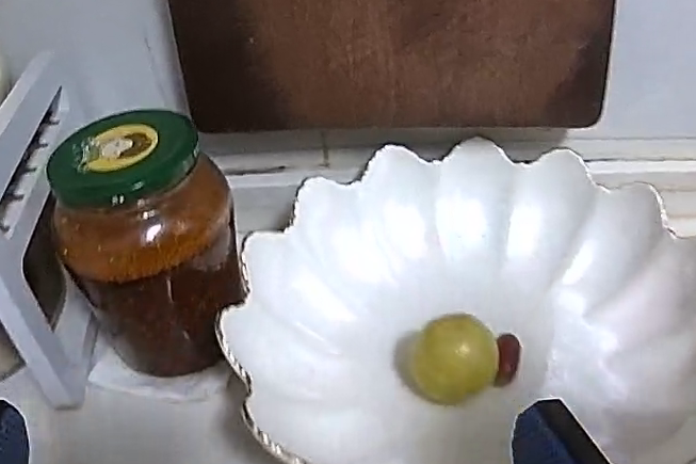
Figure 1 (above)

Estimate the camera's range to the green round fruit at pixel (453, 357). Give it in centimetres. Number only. 32.4
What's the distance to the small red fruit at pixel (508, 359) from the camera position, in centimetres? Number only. 34.3
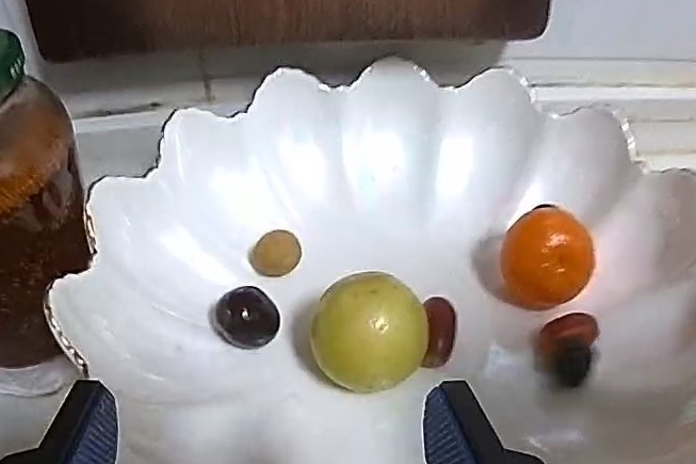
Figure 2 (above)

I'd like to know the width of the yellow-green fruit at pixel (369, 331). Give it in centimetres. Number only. 4.8
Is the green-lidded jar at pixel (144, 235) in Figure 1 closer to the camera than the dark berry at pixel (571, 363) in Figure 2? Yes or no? no
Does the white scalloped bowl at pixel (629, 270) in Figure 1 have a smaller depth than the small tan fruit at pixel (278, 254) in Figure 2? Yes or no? no
